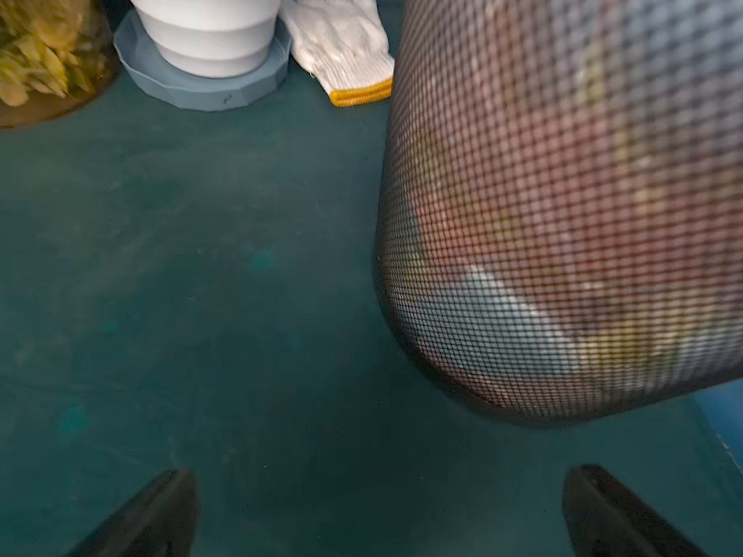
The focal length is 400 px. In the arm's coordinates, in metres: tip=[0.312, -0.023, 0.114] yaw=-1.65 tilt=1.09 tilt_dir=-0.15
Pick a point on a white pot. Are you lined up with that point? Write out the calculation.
White pot: at (197, 3)
Where the gripper would land if it went straight down: (339, 541)
Gap right in the picture ≈ -0.115 m
Gap up in the picture ≈ 0.274 m
Picture right, in the arm's axes = (cos(yaw), sin(yaw)) = (cos(-1.65), sin(-1.65)) = (-0.079, -0.997)
Picture up, in the arm's axes = (-sin(yaw), cos(yaw)) = (0.997, -0.079)
Move = gap right × picture right + gap up × picture up = -0.115 × (-0.079, -0.997) + 0.274 × (0.997, -0.079) = (0.282, 0.093) m
Target = tip + move = (0.312, -0.023) + (0.282, 0.093) = (0.594, 0.070) m
Distance to move = √(0.282² + 0.093²) = 0.297 m
Lined up (within 0.02 m)? 0.297 ≥ 0.02, so no
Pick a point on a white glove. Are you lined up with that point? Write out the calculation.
White glove: at (340, 46)
Where the gripper would land if it went straight down: (339, 541)
Gap right in the picture ≈ -0.021 m
Gap up in the picture ≈ 0.353 m
Picture right, in the arm's axes = (cos(yaw), sin(yaw)) = (cos(-1.65), sin(-1.65)) = (-0.079, -0.997)
Picture up, in the arm's axes = (-sin(yaw), cos(yaw)) = (0.997, -0.079)
Move = gap right × picture right + gap up × picture up = -0.021 × (-0.079, -0.997) + 0.353 × (0.997, -0.079) = (0.354, -0.007) m
Target = tip + move = (0.312, -0.023) + (0.354, -0.007) = (0.666, -0.030) m
Distance to move = √(0.354² + (-0.007)²) = 0.354 m
Lined up (within 0.02 m)? 0.354 ≥ 0.02, so no
